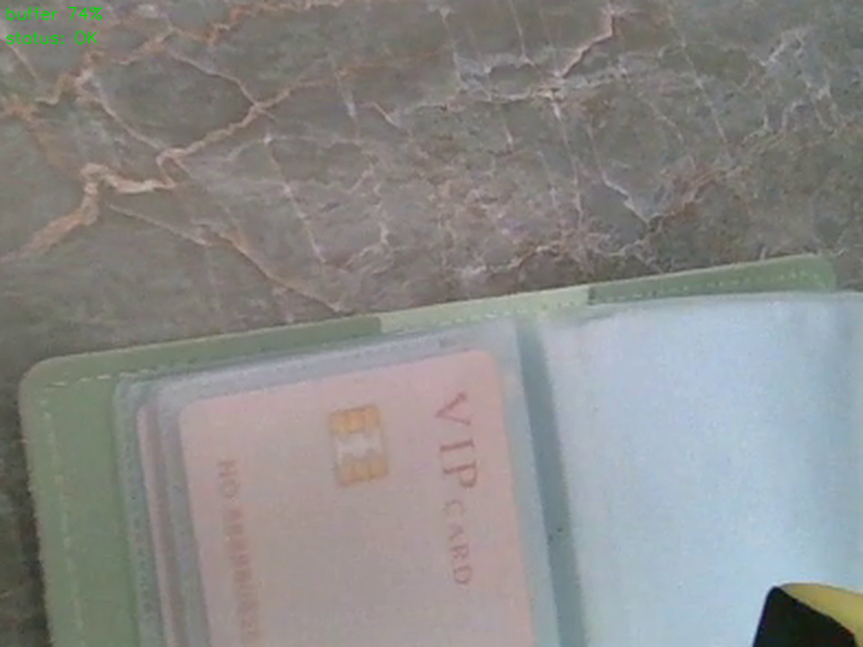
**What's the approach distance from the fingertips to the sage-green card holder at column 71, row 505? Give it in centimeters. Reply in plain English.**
That'd be 3.5 cm.

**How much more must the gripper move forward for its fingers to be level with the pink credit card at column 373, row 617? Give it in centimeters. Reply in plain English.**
I'd say 3.2 cm.

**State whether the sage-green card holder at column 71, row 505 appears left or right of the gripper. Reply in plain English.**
Left, no doubt.

